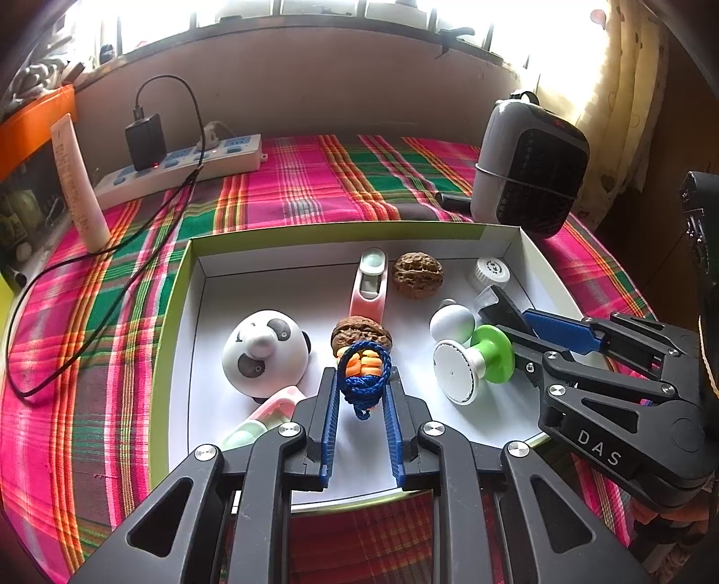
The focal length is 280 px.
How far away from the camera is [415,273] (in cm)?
15.7

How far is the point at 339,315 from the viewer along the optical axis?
16.2 cm

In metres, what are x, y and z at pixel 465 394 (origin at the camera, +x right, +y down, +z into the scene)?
(0.051, 0.043, 0.121)

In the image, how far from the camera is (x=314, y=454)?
6.9 cm

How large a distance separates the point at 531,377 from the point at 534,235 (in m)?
0.181

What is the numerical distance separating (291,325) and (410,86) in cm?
48.8

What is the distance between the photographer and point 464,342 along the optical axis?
0.145m

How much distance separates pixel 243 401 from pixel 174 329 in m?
0.051

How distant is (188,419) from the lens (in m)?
0.111

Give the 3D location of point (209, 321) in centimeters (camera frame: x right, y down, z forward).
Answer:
(-9.0, 1.0, 14.8)

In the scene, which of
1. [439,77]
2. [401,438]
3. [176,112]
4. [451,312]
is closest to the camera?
[401,438]

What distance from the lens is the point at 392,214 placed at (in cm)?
22.9

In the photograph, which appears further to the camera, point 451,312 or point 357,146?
point 357,146

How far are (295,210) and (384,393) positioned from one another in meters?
0.177

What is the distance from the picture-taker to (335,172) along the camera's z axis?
287 mm

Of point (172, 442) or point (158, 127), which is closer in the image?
point (172, 442)

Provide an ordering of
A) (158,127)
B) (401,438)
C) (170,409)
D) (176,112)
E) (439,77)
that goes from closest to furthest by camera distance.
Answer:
(401,438), (170,409), (158,127), (176,112), (439,77)

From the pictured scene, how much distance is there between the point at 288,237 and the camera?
16.0cm

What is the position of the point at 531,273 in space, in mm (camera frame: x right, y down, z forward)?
(132, -25, 183)

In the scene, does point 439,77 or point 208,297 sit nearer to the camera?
point 208,297

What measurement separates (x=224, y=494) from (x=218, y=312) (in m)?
0.119

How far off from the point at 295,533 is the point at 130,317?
0.555 ft

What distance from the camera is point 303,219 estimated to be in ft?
0.714
